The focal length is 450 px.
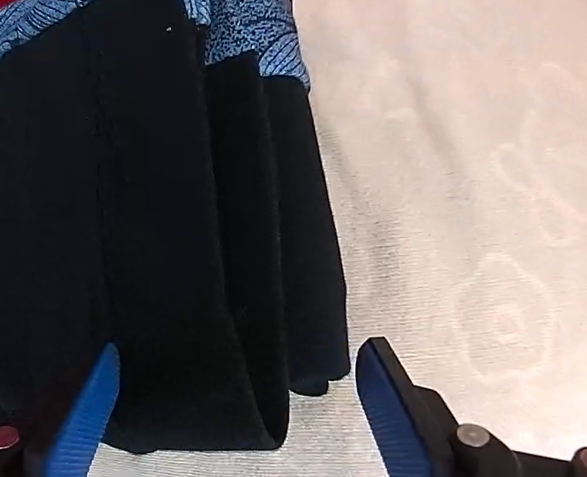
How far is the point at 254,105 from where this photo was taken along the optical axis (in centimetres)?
15.6

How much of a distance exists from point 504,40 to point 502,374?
15.4cm

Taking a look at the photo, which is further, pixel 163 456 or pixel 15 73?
pixel 163 456

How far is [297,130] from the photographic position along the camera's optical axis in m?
0.161

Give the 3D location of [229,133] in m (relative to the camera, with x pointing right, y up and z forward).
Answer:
(-0.022, 0.036, 0.154)

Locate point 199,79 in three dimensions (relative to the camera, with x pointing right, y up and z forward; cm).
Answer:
(-3.0, 5.2, 13.9)

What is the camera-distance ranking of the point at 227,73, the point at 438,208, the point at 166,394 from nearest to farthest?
the point at 166,394, the point at 227,73, the point at 438,208

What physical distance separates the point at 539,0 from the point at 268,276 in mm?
202

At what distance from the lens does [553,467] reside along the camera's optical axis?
2.80 inches

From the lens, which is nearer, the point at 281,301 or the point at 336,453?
the point at 281,301

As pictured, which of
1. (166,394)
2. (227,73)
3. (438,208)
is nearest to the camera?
(166,394)

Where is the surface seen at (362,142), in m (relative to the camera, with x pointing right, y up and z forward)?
(0.031, 0.042, 0.195)

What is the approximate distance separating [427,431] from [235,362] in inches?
2.53

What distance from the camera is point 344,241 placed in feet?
0.622

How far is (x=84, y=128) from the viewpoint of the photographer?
0.479 feet

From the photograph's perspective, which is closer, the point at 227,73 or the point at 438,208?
the point at 227,73

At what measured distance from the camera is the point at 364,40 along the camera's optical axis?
0.664 ft

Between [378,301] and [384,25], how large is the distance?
0.131 metres

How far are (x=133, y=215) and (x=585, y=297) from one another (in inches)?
7.31

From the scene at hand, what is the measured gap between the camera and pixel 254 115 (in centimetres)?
15.5

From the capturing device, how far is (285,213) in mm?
154

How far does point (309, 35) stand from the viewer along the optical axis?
0.681ft

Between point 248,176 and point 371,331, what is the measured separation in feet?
0.266
